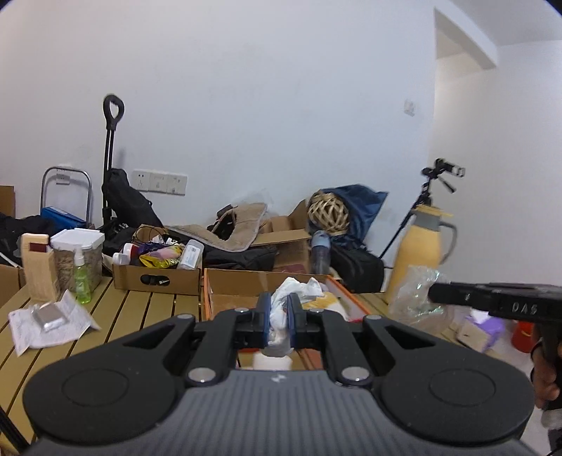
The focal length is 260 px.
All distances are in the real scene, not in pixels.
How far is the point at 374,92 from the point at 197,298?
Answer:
Approximately 134.1 centimeters
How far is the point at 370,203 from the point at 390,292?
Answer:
Approximately 55.3 centimeters
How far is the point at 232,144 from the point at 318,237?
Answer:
Approximately 56.6 centimeters
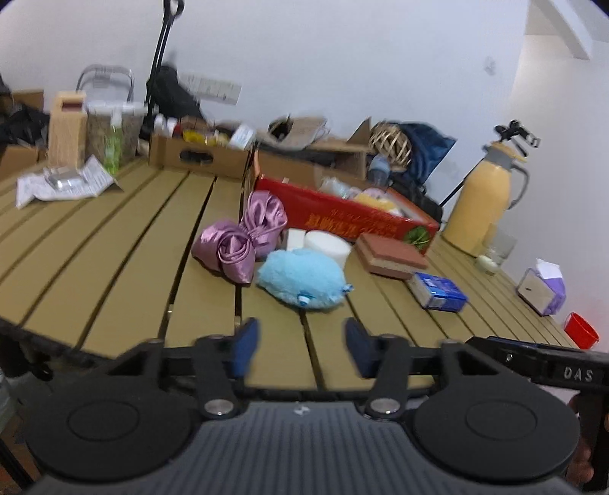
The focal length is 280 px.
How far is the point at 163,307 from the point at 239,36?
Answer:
Approximately 112.9 centimeters
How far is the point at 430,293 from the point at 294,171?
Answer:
Approximately 39.3 centimeters
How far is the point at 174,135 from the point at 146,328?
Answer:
Approximately 49.1 centimeters
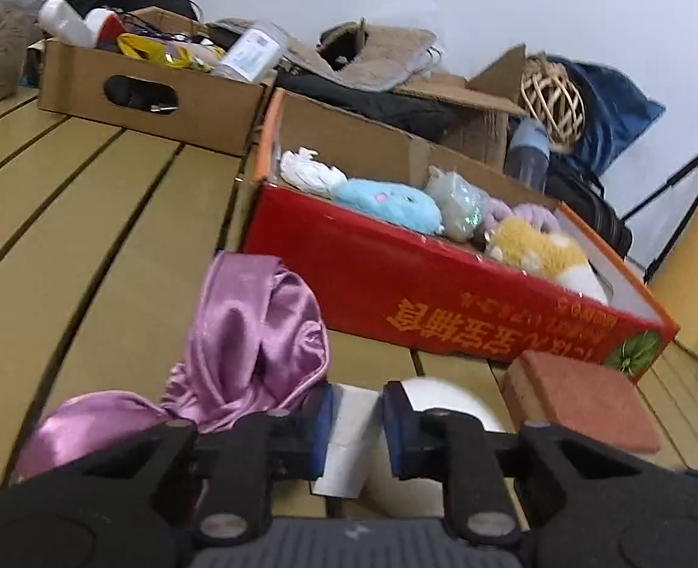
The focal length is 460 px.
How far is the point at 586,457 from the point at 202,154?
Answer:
Approximately 37.5 centimeters
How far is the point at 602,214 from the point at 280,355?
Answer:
Approximately 55.0 centimeters
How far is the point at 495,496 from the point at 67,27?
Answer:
Approximately 40.7 centimeters
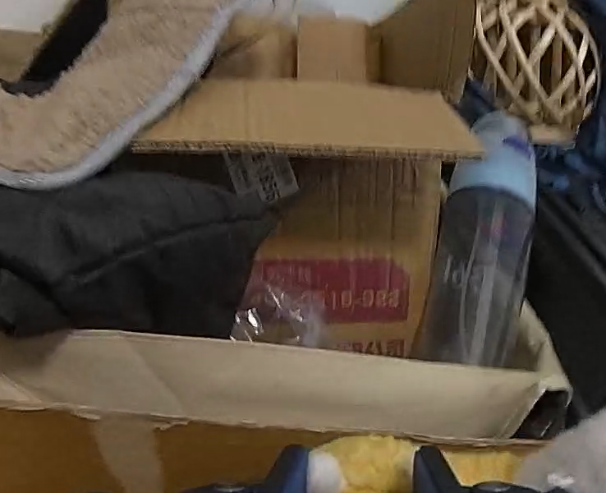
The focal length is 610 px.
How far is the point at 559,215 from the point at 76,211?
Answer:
Approximately 37.5 centimeters
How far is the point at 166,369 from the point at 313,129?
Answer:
Approximately 14.7 centimeters
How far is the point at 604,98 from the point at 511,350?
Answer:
Approximately 39.5 centimeters
